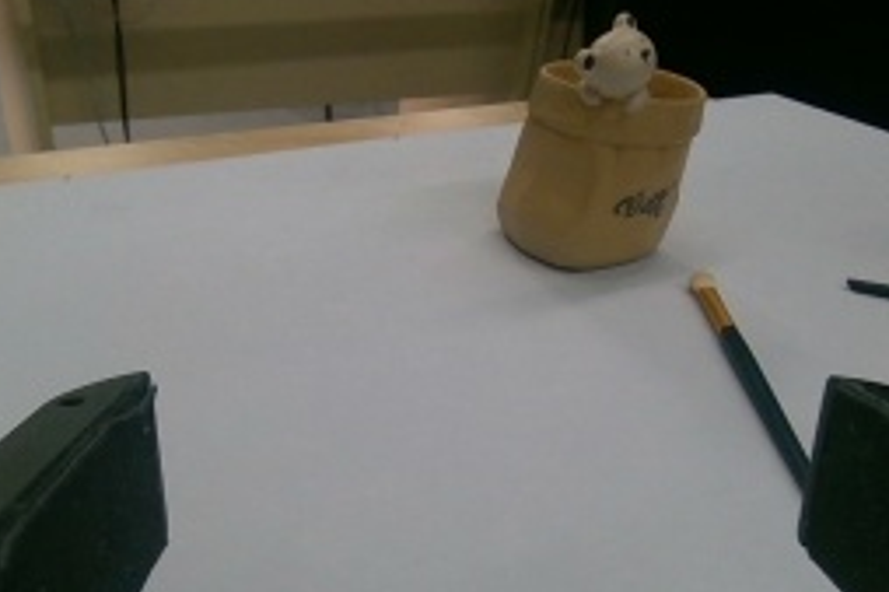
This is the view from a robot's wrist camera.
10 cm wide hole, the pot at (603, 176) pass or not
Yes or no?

Yes.

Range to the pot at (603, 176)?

32.4 cm.

